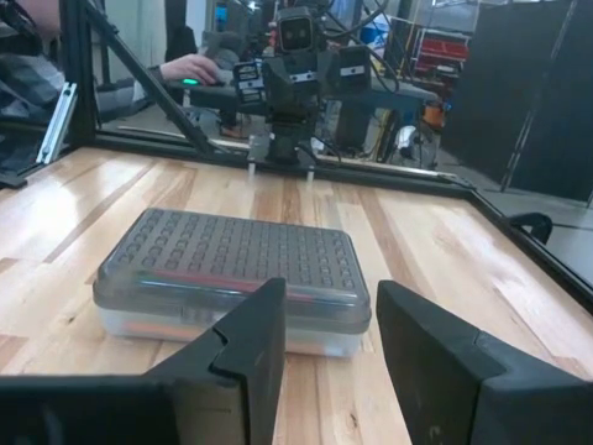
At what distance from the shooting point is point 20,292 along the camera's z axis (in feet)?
1.117

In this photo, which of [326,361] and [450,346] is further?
[326,361]

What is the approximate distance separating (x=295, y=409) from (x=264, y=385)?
8.92 inches

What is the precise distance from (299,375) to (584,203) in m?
4.623

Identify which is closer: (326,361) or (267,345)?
(267,345)

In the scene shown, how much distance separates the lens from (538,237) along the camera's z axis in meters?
0.640

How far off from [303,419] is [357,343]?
0.072 metres

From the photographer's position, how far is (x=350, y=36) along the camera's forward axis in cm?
60.4

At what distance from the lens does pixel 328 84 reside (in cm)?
54.5

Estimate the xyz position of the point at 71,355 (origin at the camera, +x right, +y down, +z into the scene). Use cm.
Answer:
(-16.4, 9.7, 28.8)

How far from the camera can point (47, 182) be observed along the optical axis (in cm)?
55.9

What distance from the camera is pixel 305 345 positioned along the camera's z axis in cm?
31.4

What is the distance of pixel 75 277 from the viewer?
0.372 m

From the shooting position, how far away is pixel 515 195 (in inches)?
156.35

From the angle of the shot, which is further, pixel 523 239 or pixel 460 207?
pixel 460 207

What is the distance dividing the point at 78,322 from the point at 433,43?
502.6 centimetres

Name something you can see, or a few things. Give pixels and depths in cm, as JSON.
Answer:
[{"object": "school supplies", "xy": [189, 287], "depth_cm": 28.8}]

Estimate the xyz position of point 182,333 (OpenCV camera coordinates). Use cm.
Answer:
(-8.6, 8.4, 30.2)
